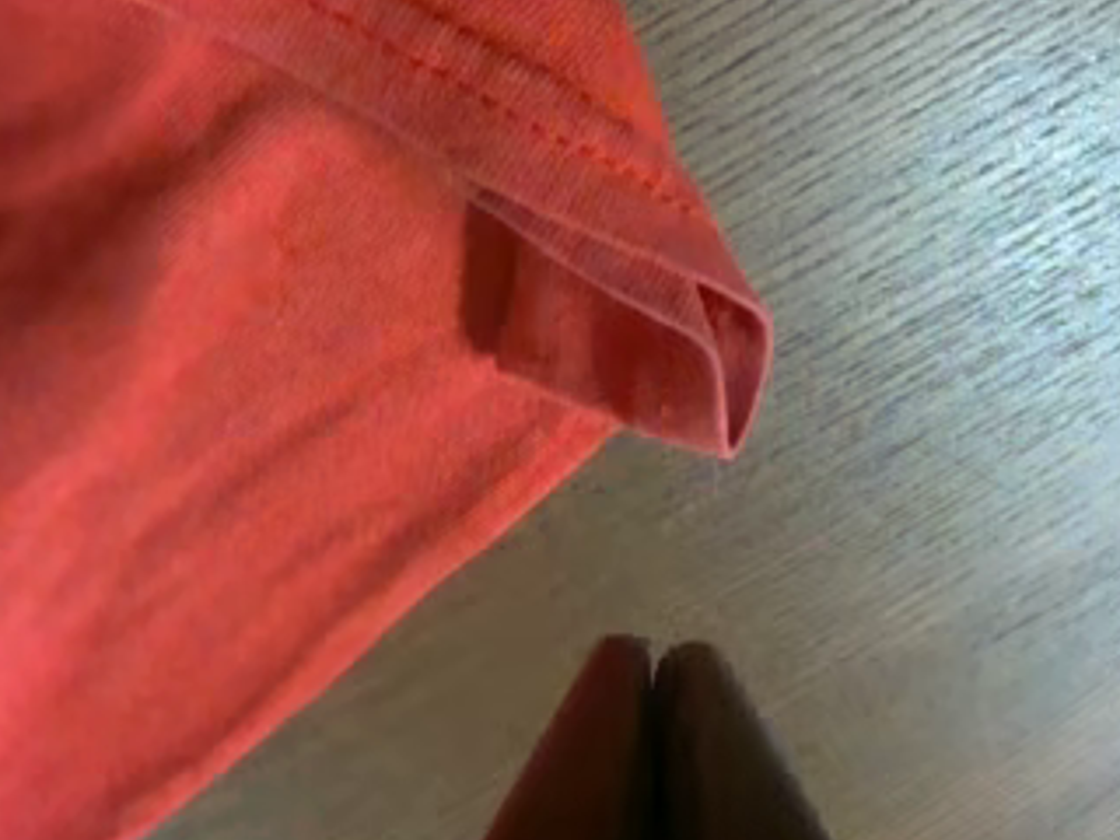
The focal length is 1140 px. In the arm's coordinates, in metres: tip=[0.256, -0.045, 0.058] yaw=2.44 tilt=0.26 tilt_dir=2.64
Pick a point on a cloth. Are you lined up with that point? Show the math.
Cloth: at (138, 253)
Going straight down, the gripper lands at: (529, 359)
Offset right in the picture ≈ -0.047 m
Offset up in the picture ≈ 0.020 m
Picture right, in the arm's axes = (cos(yaw), sin(yaw)) = (cos(2.44), sin(2.44)) = (-0.764, 0.645)
Picture up, in the arm's axes = (-sin(yaw), cos(yaw)) = (-0.645, -0.764)
Move = offset right × picture right + offset up × picture up = -0.047 × (-0.764, 0.645) + 0.020 × (-0.645, -0.764) = (0.023, -0.046) m
Goal = tip + move = (0.256, -0.045) + (0.023, -0.046) = (0.279, -0.091) m
Length of the move = √(0.023² + (-0.046)²) = 0.051 m
Lined up (within 0.02 m)? 0.051 ≥ 0.02, so no
